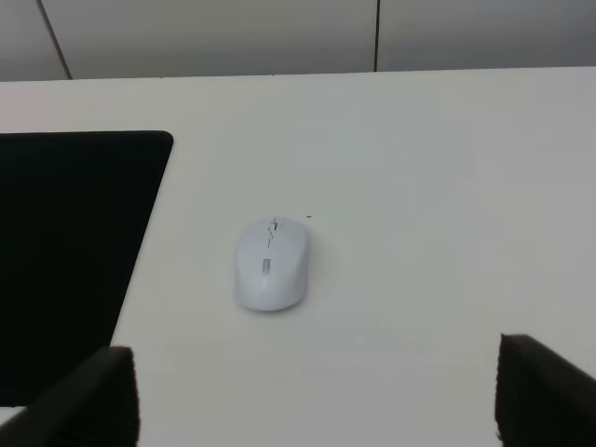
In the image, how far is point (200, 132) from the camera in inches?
23.78

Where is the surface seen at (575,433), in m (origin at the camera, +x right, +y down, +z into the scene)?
(0.043, 0.032, 0.089)

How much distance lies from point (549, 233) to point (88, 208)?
414 millimetres

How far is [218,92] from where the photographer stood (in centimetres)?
65.1

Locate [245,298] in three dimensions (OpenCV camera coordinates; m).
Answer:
(-0.043, 0.058, 0.447)

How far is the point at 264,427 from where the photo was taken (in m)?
0.389

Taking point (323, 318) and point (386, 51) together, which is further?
point (386, 51)

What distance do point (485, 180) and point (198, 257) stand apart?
0.275m

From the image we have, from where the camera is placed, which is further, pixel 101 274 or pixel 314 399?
pixel 101 274

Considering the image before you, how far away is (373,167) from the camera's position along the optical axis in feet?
1.822

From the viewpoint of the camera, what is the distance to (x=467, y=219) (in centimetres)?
50.4

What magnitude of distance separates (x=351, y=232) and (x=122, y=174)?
23.7cm

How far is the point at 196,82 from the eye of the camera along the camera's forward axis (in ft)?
2.184

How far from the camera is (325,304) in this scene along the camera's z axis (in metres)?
0.453

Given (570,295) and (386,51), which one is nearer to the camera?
(570,295)

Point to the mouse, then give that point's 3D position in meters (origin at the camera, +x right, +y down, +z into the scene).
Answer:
(271,264), at (-0.023, 0.031, 0.445)

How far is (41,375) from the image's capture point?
42.1 cm

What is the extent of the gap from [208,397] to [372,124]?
331mm
